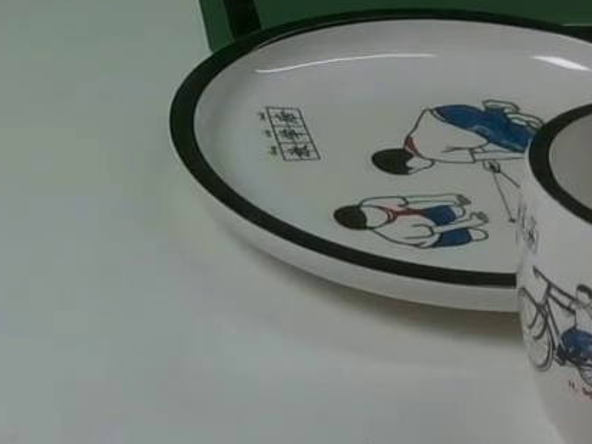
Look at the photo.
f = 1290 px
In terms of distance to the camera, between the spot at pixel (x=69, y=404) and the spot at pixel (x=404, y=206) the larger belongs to the spot at pixel (x=404, y=206).
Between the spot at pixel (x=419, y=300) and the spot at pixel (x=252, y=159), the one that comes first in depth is the spot at pixel (x=419, y=300).
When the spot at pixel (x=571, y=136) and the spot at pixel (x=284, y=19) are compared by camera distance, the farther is the spot at pixel (x=284, y=19).
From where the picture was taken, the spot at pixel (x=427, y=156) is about 46.8 cm away.
